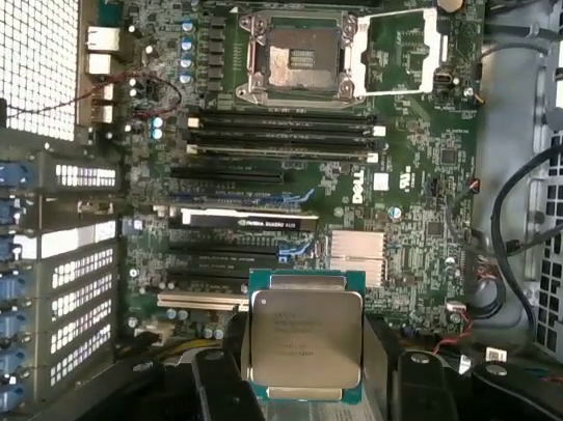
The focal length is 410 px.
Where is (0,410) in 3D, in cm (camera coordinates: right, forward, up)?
(-15.0, 21.6, -10.6)

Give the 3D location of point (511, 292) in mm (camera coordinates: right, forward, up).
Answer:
(189, 339, -68)

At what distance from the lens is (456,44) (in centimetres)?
32.5

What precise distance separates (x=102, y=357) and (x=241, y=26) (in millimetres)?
281

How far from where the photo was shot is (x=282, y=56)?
0.323 meters

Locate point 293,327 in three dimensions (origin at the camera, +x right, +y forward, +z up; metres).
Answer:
(0.005, 0.160, -0.045)

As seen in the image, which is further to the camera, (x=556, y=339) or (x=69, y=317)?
(x=556, y=339)

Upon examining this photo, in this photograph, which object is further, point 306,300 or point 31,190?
point 31,190

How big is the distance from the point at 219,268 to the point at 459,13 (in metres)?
0.280

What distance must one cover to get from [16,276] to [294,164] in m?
0.204

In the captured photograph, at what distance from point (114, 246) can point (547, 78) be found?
329 mm

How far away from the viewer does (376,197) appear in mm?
332

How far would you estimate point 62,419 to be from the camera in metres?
0.081

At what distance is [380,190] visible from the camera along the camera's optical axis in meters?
0.332

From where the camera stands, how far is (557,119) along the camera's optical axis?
0.260 meters

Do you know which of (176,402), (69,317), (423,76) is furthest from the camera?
(423,76)

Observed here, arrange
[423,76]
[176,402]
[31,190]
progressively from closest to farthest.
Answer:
[176,402] → [31,190] → [423,76]

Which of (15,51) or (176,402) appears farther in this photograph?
(15,51)

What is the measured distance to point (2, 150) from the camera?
0.218m

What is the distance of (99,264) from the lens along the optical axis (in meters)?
0.302

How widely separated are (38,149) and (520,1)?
1.254 feet

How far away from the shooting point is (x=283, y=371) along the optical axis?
16.1 centimetres

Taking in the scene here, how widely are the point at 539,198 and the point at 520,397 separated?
0.993ft
